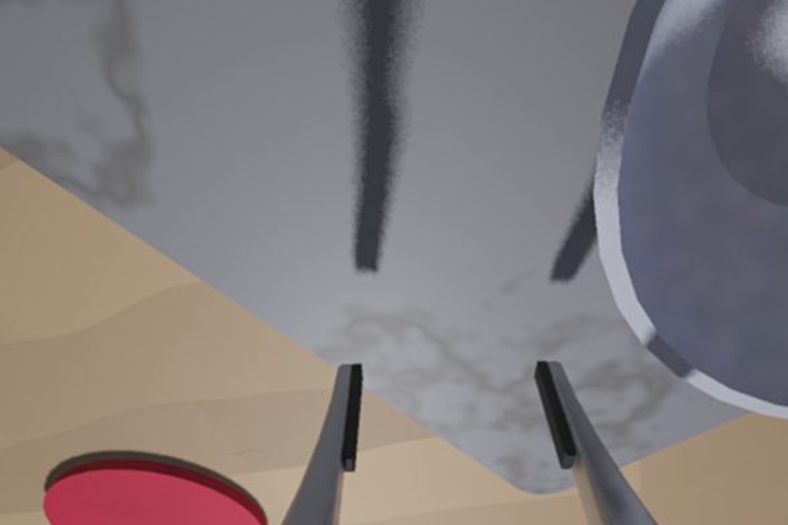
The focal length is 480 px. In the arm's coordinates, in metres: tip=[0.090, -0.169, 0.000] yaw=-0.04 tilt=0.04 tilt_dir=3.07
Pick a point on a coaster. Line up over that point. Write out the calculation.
Coaster: pixel (156, 517)
Spot straight below the gripper: (446, 329)
Offset right in the picture ~ -0.108 m
Offset up in the picture ~ -0.098 m
Picture right, in the arm's axes = (cos(yaw), sin(yaw)) = (cos(-0.04), sin(-0.04)) = (0.999, -0.040)
Picture up, in the arm's axes = (-sin(yaw), cos(yaw)) = (0.040, 0.999)
Move = offset right * picture right + offset up * picture up = -0.108 * (0.999, -0.040) + (-0.098) * (0.040, 0.999) = (-0.112, -0.094) m
New position = tip + move = (0.090, -0.169) + (-0.112, -0.094) = (-0.022, -0.263) m
Length of the move = sqrt((-0.112)**2 + (-0.094)**2) = 0.146 m
Lined up before moving (within 0.02 m)? 0.146 >= 0.02, so no
